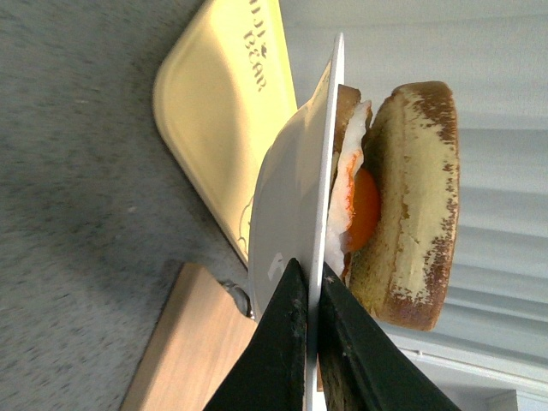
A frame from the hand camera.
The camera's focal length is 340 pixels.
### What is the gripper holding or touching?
A thin, pale, plate-like object

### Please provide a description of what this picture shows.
A black gripper is positioned at a thin, pale, plate-like object beside bread and other food items, with a yellow board bearing dark writing and a flat brown object on a dark grey surface nearby.

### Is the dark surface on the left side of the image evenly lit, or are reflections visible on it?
Patchy light reflections are visible on the dark surface.

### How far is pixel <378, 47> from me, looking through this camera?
39.6 cm.

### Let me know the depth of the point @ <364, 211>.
12.2 cm.

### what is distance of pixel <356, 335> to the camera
7.0 cm.

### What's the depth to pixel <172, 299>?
24.5 cm.

